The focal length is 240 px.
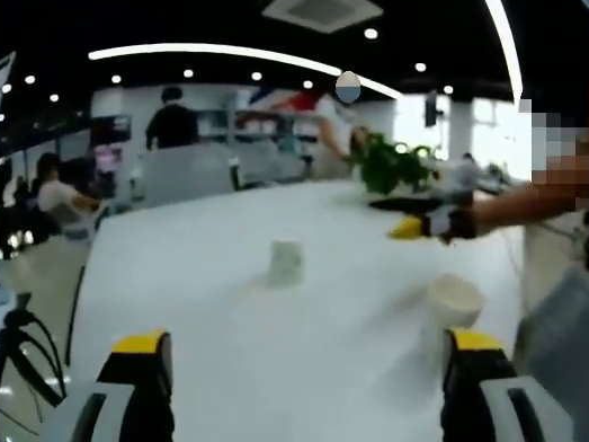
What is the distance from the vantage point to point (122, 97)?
3416 millimetres

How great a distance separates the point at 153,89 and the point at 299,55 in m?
3.022

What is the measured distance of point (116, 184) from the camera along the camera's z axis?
7.809 ft

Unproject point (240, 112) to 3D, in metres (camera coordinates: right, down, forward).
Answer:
(-1.254, -2.534, 5.085)

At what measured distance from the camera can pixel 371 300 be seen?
0.374m

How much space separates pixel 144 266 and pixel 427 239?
0.747 metres

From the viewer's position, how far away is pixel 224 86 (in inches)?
185.26

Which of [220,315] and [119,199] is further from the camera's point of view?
[119,199]

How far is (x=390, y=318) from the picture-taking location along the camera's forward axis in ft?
1.078

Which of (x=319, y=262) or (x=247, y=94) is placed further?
(x=247, y=94)

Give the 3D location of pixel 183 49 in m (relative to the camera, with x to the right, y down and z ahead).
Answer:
(-1.648, -2.565, 2.590)

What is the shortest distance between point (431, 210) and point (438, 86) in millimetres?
5842

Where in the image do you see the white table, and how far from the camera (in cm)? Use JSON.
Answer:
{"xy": [195, 293], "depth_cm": 38.4}

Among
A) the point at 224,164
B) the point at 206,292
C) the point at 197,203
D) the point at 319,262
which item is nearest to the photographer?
the point at 206,292

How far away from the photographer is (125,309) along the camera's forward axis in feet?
1.041

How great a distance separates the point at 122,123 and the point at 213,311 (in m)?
2.958

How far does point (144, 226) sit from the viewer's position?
0.715 metres

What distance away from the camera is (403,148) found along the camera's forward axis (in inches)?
33.69

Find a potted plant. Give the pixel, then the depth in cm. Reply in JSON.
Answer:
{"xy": [392, 165], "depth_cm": 79.9}

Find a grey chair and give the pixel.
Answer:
(567, 339)

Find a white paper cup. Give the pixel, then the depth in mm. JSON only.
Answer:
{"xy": [285, 261], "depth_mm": 415}
